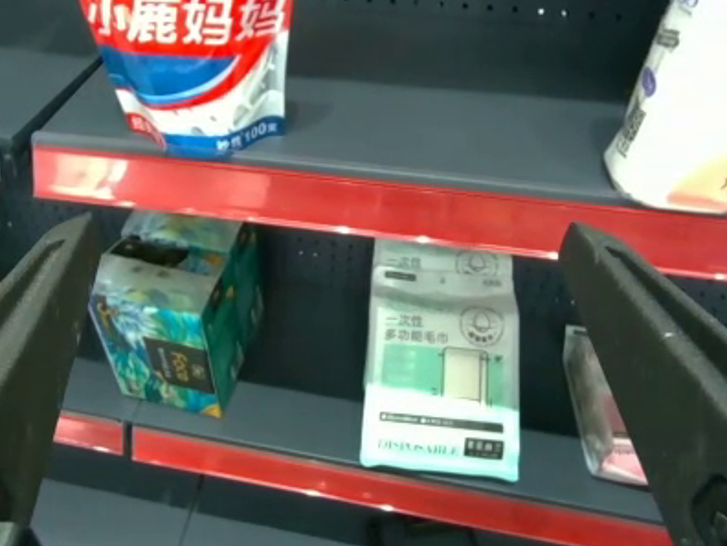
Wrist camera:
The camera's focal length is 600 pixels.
For the point at (593, 129) and the point at (103, 35), which is farther from the camera? Reply in plain English.
Answer:
Comparing the point at (103, 35) and the point at (593, 129), the more distant object is the point at (593, 129).
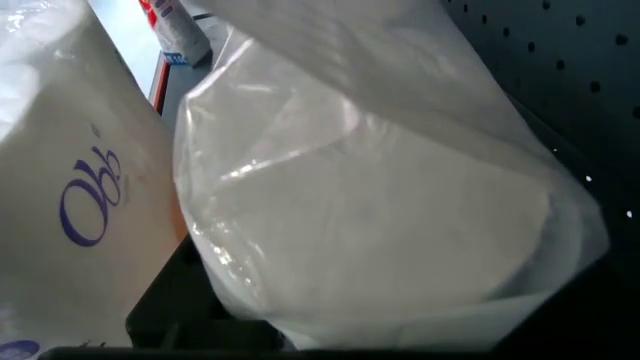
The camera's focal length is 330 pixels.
For the point at (68, 85) and the point at (58, 245), which is farther from the camera? Reply in plain English.
Answer:
Comparing the point at (58, 245) and the point at (68, 85), the more distant object is the point at (68, 85).
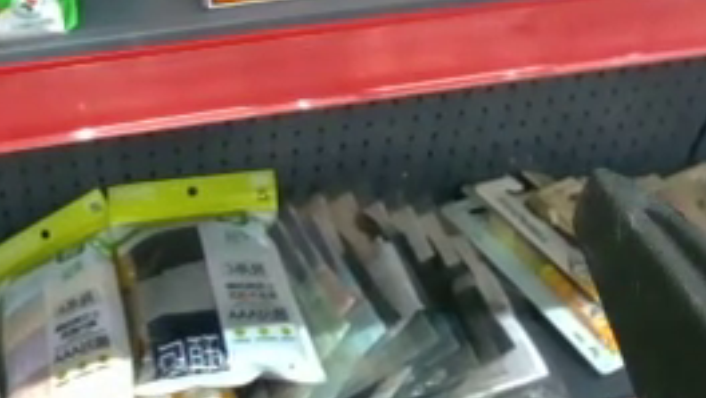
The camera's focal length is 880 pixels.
For the point at (482, 375) and the point at (68, 62), which is farther from the camera? Reply in plain English.
Answer:
Comparing the point at (68, 62) and the point at (482, 375), the more distant object is the point at (482, 375).
